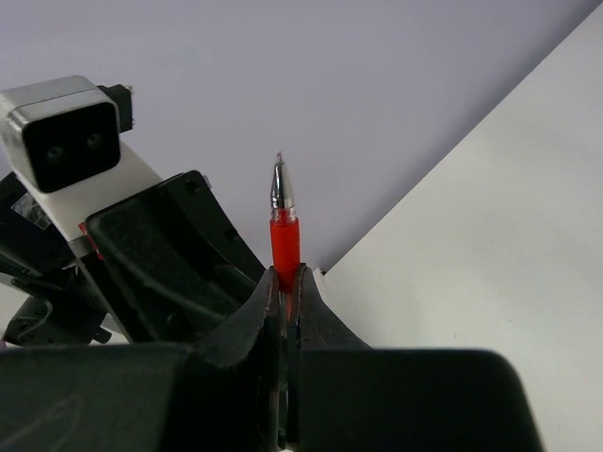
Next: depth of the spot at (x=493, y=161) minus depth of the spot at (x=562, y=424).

0.196 m

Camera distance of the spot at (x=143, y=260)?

0.165 m

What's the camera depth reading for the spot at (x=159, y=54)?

0.475 m

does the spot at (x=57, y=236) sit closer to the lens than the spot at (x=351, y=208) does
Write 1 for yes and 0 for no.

1

